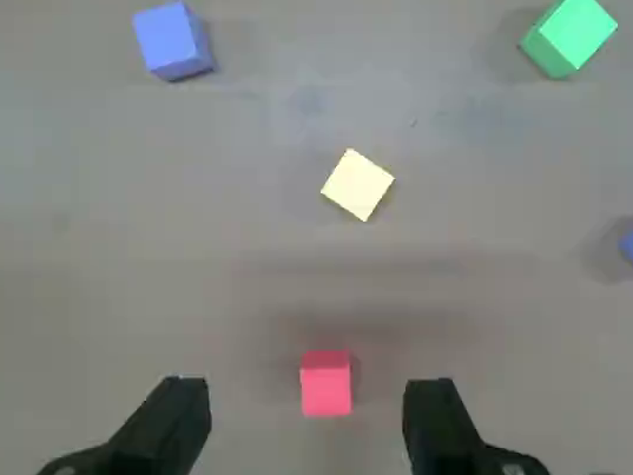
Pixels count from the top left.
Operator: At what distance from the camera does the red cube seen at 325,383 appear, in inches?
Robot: It's roughly 21.7 inches from the lens.
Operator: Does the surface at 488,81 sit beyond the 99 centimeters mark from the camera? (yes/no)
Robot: no
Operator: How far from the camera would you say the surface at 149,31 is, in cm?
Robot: Maybe 50.7 centimeters.
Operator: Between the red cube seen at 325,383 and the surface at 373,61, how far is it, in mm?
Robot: Somewhere around 393 millimeters.
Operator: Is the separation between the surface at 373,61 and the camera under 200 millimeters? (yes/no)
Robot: no
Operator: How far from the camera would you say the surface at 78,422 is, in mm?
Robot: Its depth is about 648 millimeters.
